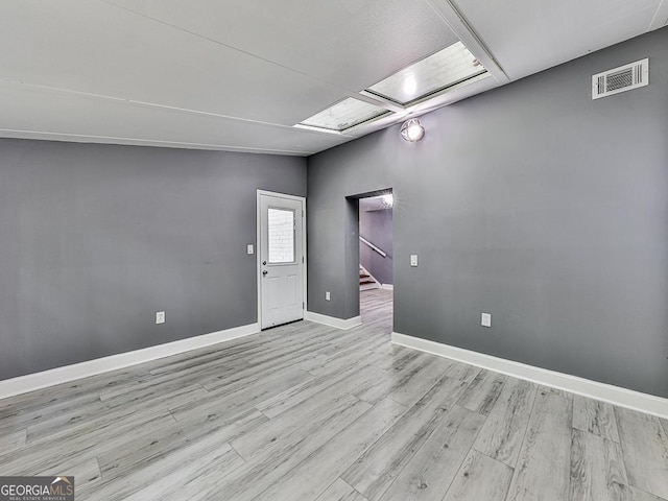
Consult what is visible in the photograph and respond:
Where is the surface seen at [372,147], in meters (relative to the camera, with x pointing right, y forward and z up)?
(0.53, 3.85, 1.42)

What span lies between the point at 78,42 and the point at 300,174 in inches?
129

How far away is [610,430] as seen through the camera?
6.22 feet

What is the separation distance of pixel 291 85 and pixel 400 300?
2.66m

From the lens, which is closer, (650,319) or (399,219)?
(650,319)

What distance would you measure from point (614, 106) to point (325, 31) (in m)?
2.31

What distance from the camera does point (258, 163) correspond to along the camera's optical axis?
4.13 m

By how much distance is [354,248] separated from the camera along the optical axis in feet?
14.3

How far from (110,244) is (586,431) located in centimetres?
442

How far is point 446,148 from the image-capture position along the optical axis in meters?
3.13

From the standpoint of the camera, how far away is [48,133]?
248 centimetres

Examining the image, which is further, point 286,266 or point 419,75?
point 286,266

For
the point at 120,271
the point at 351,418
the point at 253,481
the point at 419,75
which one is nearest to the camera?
the point at 253,481

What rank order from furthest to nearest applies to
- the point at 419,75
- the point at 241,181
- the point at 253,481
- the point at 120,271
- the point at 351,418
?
the point at 241,181
the point at 120,271
the point at 419,75
the point at 351,418
the point at 253,481

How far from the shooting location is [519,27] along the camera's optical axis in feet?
6.11

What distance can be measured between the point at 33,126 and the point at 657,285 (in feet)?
16.6

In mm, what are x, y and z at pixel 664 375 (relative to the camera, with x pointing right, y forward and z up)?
(2408, 2031, -909)

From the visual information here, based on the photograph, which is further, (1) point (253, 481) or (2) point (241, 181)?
(2) point (241, 181)

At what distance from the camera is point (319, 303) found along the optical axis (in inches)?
181

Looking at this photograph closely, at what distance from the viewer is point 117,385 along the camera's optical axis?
2605 mm

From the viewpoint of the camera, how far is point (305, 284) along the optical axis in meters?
4.78

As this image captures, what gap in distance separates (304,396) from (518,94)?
3380 millimetres

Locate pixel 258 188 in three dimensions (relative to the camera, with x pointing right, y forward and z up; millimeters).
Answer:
(-1121, 4129, 920)
